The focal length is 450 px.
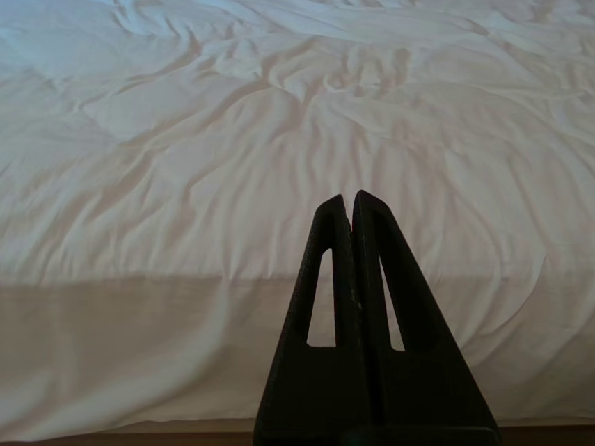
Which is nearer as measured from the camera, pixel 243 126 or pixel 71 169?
pixel 71 169

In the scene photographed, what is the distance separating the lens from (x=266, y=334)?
40.9 cm

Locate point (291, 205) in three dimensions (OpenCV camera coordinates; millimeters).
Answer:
(-5, -16, 412)

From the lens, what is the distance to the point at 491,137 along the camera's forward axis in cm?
49.7

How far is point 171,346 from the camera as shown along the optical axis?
0.42 metres

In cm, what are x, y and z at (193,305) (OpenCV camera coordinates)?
(-9.1, 7.3, 39.8)

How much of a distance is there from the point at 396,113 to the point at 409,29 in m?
0.28

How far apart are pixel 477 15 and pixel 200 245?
0.68 meters

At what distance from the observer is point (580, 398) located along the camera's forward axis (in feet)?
1.55

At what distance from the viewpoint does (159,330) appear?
41.4 cm

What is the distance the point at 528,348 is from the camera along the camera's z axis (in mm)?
419

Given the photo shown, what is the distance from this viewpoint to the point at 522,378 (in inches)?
17.53

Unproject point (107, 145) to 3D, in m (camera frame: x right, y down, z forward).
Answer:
(-0.193, -0.078, 0.464)

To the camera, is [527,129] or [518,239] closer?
[518,239]

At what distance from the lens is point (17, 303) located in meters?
0.40

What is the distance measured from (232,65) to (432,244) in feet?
1.22

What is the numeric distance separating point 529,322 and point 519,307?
0.067 ft

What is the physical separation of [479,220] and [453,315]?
0.298ft

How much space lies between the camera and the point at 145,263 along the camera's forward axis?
38.8cm

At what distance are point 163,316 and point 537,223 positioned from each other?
353 millimetres

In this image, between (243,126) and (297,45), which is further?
(297,45)

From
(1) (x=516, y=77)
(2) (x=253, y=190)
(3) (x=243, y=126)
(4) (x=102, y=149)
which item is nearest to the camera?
(2) (x=253, y=190)

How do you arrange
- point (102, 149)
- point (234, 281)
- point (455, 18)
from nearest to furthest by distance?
point (234, 281) → point (102, 149) → point (455, 18)
